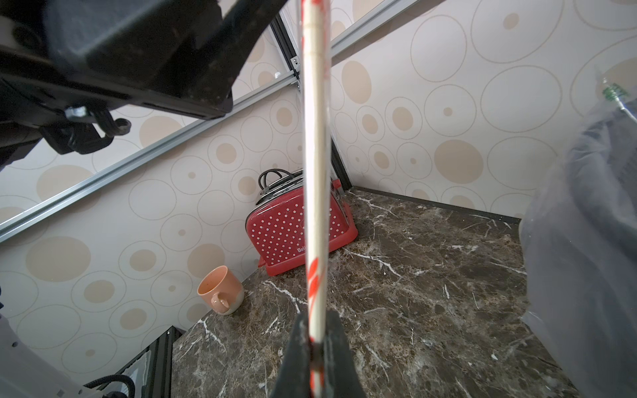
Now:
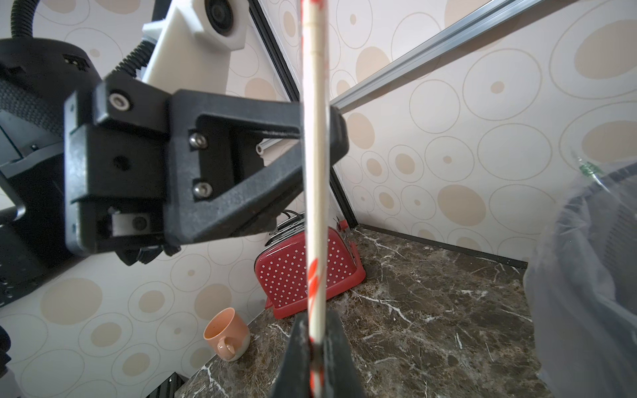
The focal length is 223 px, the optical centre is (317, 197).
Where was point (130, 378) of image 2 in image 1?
[128, 331]
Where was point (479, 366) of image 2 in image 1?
[464, 313]
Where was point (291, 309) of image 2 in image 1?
[284, 267]
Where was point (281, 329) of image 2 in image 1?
[274, 285]
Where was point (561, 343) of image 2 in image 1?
[557, 280]
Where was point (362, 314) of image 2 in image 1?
[353, 270]
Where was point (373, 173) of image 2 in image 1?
[368, 131]
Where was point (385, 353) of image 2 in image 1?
[374, 304]
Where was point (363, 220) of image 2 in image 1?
[357, 182]
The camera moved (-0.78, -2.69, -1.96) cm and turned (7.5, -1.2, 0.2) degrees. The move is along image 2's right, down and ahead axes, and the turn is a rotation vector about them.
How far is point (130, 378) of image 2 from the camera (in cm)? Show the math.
Match in image 1: (128, 331)
Lens distortion: small, but non-square pixels can throw off triangulation
Depth by eye ≈ 60.1 cm
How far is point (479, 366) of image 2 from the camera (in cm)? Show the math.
Match in image 1: (464, 313)
Lens distortion: small, but non-square pixels can throw off triangulation
Depth by eye ≈ 33.8 cm
